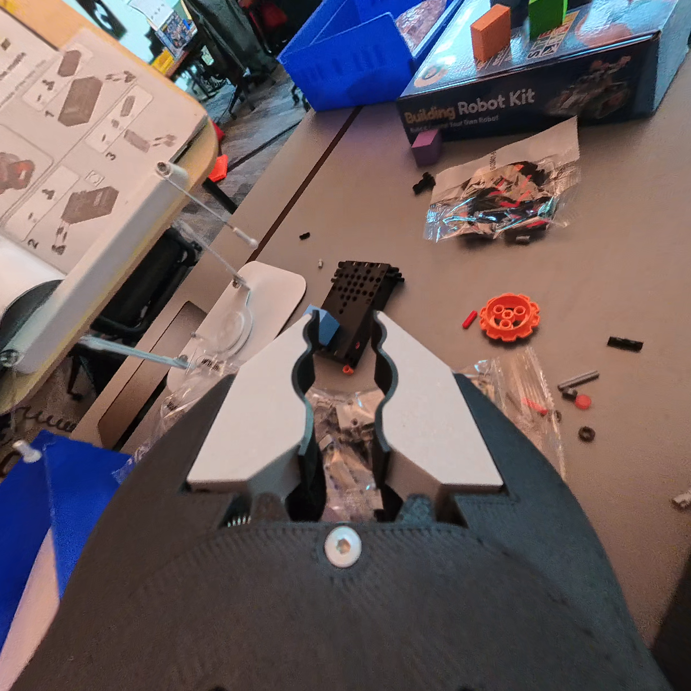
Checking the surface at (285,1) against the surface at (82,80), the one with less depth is the surface at (82,80).
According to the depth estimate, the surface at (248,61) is 3.087m from the camera.
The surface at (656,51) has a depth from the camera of 0.206m.
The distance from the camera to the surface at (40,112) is 0.242m.
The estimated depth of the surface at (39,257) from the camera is 0.236m.
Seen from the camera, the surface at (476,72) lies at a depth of 0.284m.
